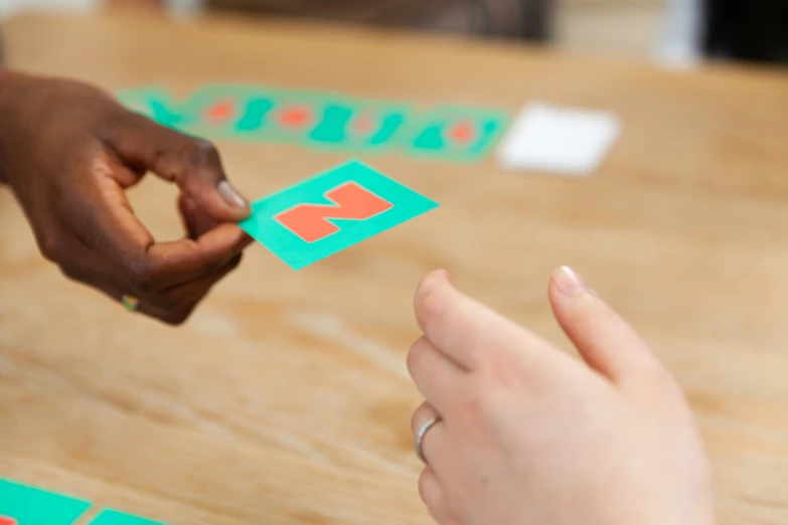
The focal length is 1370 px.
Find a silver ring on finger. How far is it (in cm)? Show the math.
Location: (422, 434)
Edges: (418, 456), (431, 417)
Size in pixels = sqrt((431 - 418)^2 + (456 - 417)^2) = 41 px
Physical size ≈ 1.5 cm
Depth = focal length * physical size / size in pixels = 1370 * 1.5 / 41 = 50.1 cm
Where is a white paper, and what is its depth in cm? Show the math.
Location: (559, 140)
Edges: (498, 147), (618, 134)
Size in pixels = sqrt((618 - 498)^2 + (147 - 134)^2) = 121 px
Physical size ≈ 7.8 cm
Depth = focal length * physical size / size in pixels = 1370 * 7.8 / 121 = 88.3 cm
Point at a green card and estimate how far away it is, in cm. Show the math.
Location: (331, 212)
Edges: (247, 232), (434, 202)
Size in pixels = sqrt((434 - 247)^2 + (232 - 202)^2) = 189 px
Physical size ≈ 7.9 cm
Depth = focal length * physical size / size in pixels = 1370 * 7.9 / 189 = 57.3 cm
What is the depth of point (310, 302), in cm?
72.4
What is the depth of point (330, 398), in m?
0.646
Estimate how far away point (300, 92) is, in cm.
99.5
